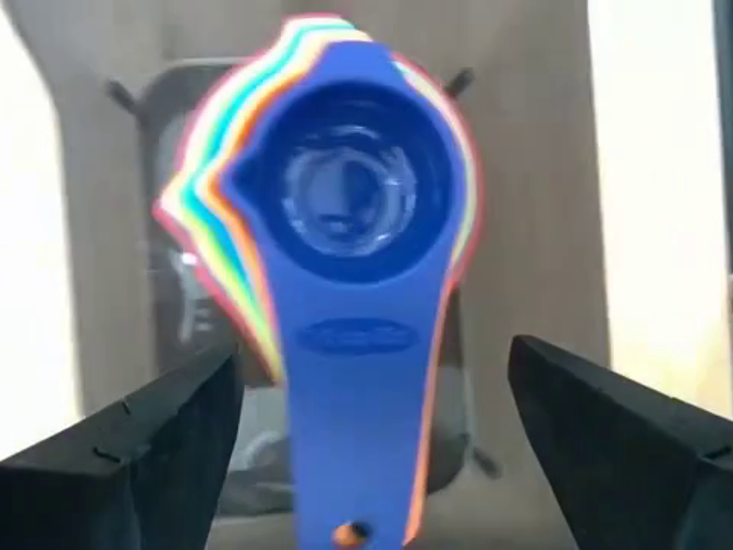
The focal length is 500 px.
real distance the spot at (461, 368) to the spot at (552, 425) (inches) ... 4.7
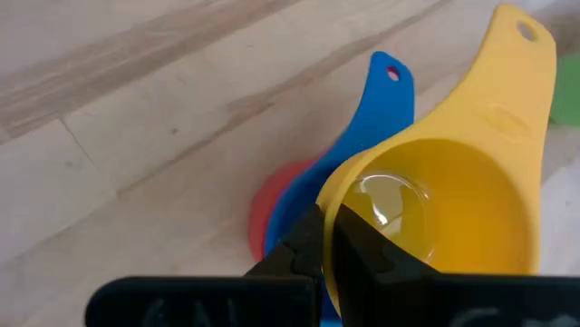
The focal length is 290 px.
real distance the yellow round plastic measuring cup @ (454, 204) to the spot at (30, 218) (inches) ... 7.9
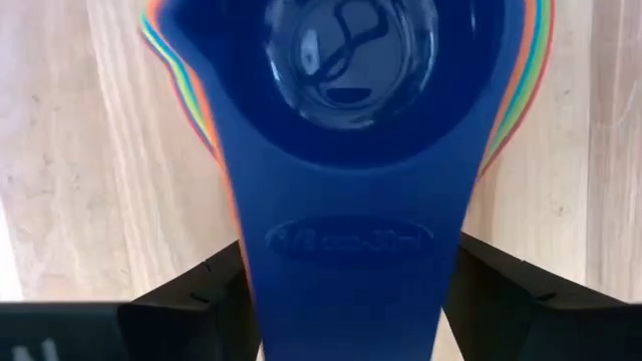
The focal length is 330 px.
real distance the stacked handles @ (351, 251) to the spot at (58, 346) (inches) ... 1.8
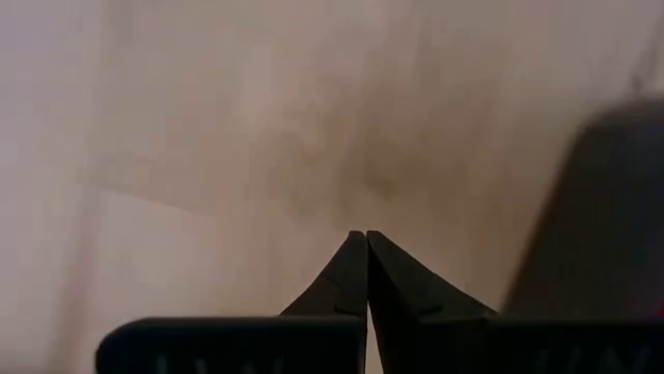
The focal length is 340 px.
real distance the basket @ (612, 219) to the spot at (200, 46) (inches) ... 7.5
